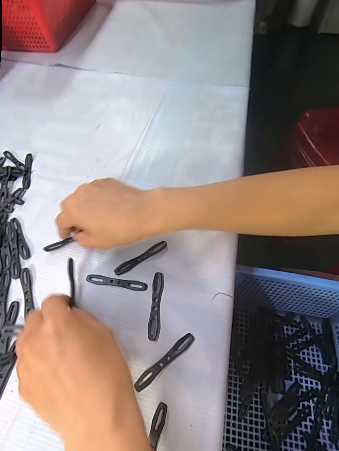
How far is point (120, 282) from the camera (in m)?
0.259
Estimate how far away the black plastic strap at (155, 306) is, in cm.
24.9
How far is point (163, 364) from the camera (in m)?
0.220
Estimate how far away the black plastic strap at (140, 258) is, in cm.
27.5
